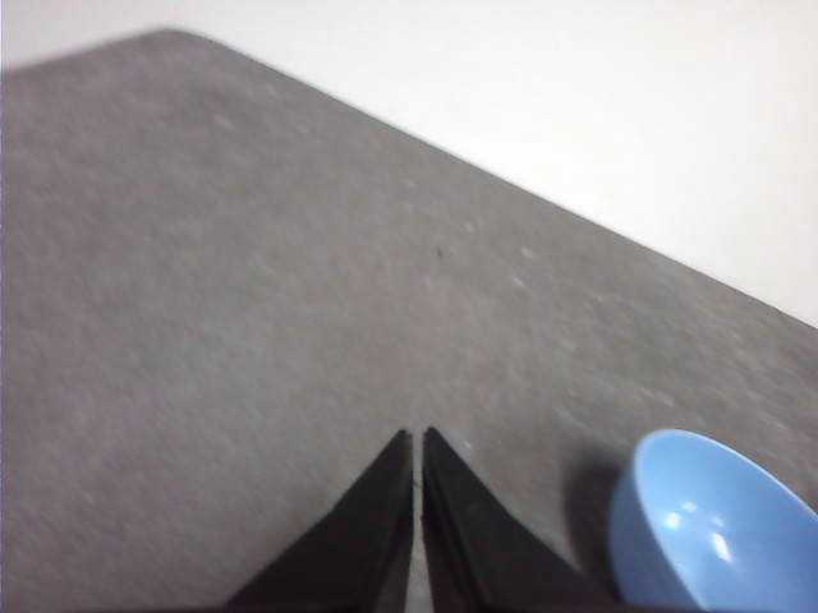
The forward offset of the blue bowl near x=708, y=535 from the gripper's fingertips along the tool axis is 14.1 centimeters.
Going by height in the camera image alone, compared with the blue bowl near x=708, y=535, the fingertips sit higher.
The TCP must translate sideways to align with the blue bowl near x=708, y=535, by 15.2 centimeters to the right.
